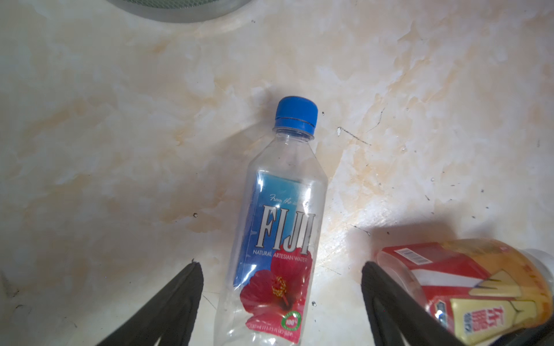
A gripper closing on the blue cap needs an opening of about 28 mm.
By my estimate, the blue cap is 132 mm from the camera.
Along the camera's viewing axis, the blue label is 116 mm out.
